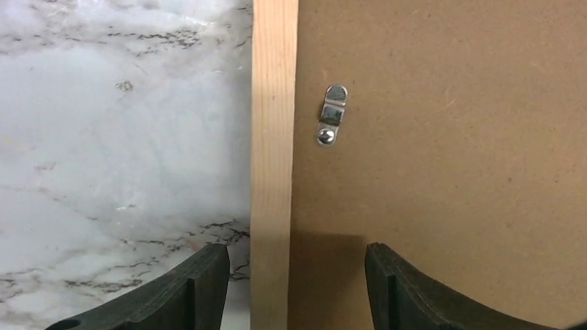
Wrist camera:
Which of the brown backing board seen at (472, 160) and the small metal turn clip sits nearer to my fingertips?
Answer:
The small metal turn clip.
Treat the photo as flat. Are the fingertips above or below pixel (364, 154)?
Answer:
Below.
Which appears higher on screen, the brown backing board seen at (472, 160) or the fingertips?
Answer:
The brown backing board seen at (472, 160).
